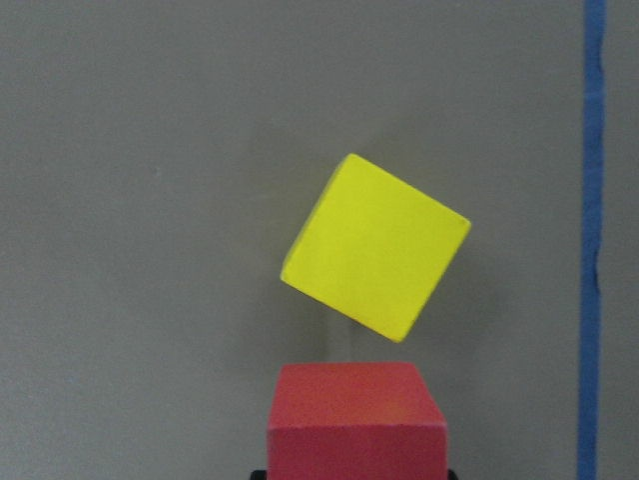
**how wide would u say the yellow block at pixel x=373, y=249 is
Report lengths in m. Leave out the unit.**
0.050

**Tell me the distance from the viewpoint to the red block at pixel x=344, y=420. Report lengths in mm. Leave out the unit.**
132

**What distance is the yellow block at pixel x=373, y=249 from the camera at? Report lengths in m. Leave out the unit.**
0.160

